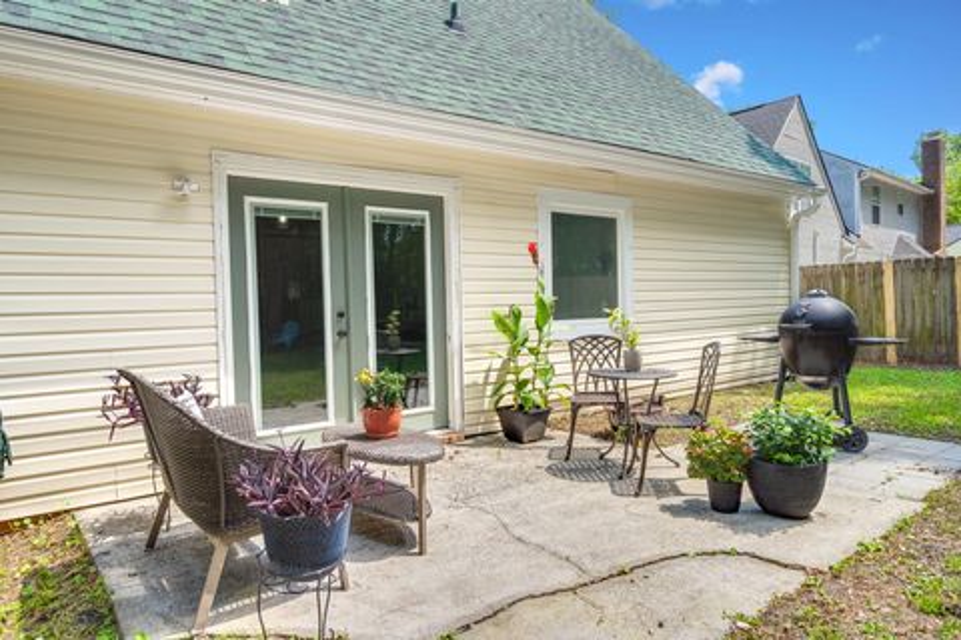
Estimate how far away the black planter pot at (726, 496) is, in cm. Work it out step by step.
Opposite edges: (707, 494), (742, 494)
Real span ≈ 20.0 cm
Apparent span = 742 − 707 = 35 px
Focal length ≈ 610 px
Distance from the camera = focal length × real span / apparent span = 610 × 20.0 / 35 = 348.6 cm
